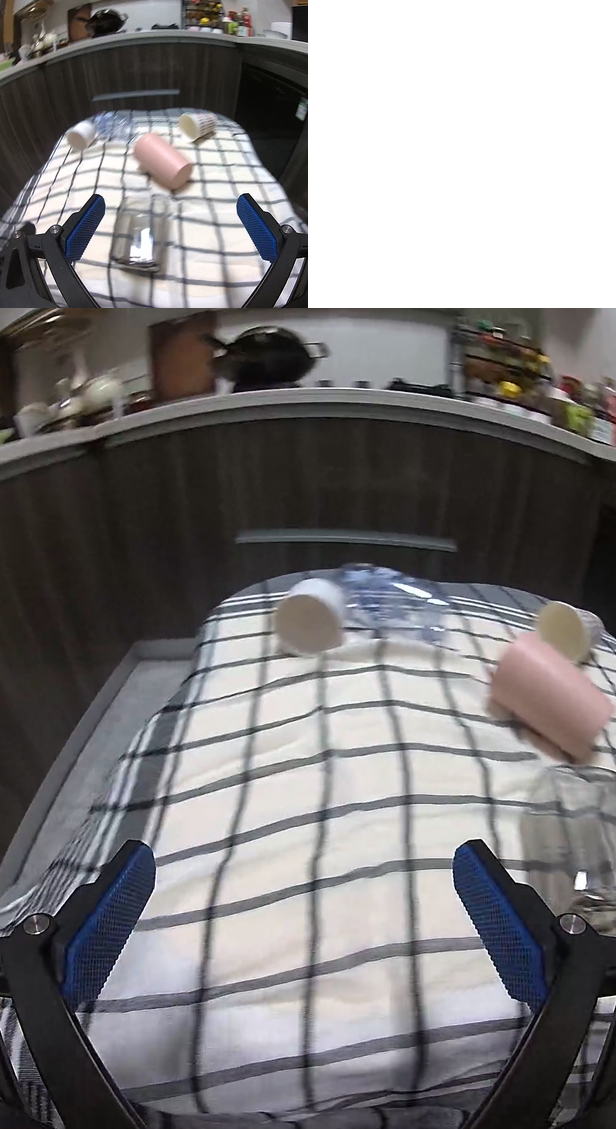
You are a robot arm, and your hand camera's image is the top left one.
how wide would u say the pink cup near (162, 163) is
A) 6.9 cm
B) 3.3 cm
A
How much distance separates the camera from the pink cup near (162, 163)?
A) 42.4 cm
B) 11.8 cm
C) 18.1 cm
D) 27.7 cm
D
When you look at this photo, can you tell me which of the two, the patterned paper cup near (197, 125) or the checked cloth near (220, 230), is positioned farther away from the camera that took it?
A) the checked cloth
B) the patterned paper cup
B
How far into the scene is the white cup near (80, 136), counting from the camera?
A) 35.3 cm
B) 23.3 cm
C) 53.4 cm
A
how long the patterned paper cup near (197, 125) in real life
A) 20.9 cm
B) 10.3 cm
B
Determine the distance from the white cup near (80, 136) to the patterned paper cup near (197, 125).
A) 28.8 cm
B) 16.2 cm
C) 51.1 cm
A
